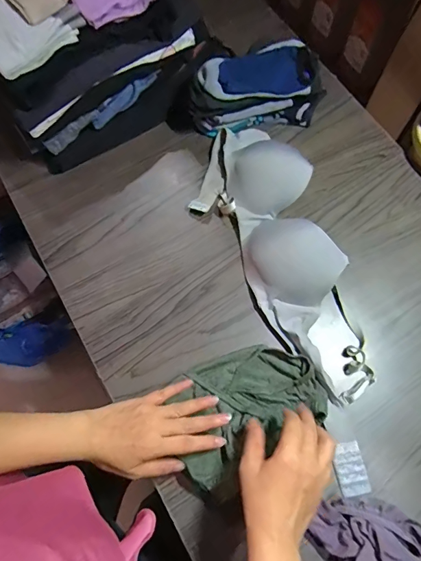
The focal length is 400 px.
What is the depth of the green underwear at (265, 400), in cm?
51.6
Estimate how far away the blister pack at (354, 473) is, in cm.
50.5
